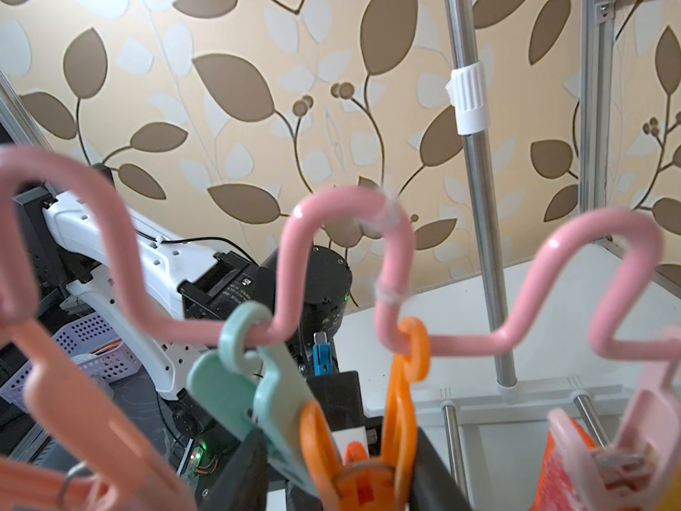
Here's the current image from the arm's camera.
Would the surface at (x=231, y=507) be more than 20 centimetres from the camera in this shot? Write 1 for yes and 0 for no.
0
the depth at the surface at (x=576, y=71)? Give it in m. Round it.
0.61 metres
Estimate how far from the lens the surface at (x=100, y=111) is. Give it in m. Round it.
0.64 metres
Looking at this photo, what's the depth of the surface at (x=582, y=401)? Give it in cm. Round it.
42 centimetres
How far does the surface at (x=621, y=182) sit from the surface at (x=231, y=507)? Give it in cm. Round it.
79 centimetres
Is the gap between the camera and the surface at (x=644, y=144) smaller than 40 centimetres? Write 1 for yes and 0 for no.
0
